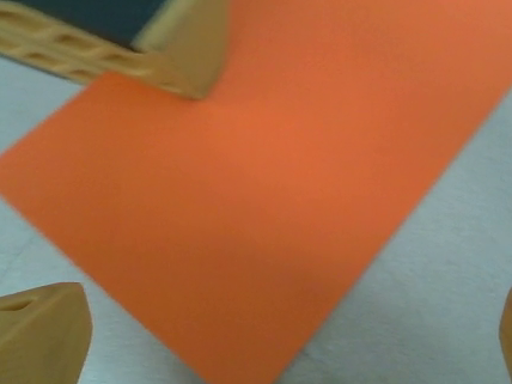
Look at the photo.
**What side-to-side motion aligns the claw with the orange sheet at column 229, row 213? Reply in plain English.**
It comes to 1.9 centimetres left.

**How far does the orange sheet lie from the point of view of this shot? Reply in plain English.**
13.2 centimetres from the camera.

